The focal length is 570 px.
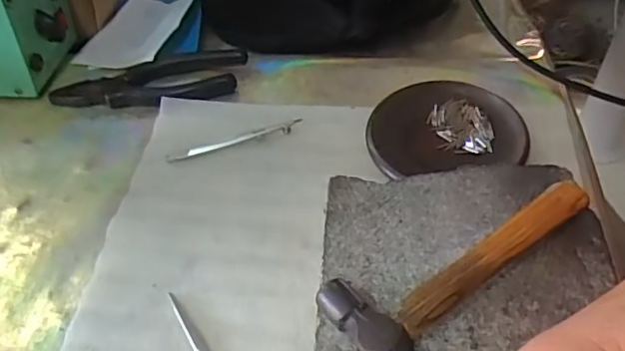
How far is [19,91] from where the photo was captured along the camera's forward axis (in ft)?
1.651

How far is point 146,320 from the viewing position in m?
0.350

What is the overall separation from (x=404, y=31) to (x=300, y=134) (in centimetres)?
15.5

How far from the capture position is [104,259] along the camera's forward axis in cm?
38.0

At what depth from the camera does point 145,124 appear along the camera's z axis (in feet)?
1.541

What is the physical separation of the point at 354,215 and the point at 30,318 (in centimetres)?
21.5

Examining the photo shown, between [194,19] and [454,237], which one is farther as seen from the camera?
[194,19]

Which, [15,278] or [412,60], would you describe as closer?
[15,278]

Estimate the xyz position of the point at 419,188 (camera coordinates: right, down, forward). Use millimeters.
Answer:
(63, 8, 334)

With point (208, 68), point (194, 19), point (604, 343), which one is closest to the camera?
point (604, 343)

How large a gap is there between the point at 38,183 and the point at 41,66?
0.405 ft

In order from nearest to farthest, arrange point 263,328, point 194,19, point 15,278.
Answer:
point 263,328 < point 15,278 < point 194,19

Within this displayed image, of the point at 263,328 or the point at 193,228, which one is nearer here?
the point at 263,328

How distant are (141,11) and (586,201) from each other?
468 millimetres

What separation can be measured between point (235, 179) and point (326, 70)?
150 mm

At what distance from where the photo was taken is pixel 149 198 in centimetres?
41.0

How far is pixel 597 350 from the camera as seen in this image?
0.182 m

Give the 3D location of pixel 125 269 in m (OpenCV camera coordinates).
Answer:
(-0.123, 0.062, 0.373)

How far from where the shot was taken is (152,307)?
0.355 m

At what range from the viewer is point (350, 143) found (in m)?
0.440

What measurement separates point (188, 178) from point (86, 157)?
9.6 cm

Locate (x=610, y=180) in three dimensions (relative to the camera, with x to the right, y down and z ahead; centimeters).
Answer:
(54.1, 1.0, 103.5)

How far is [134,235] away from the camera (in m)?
0.388
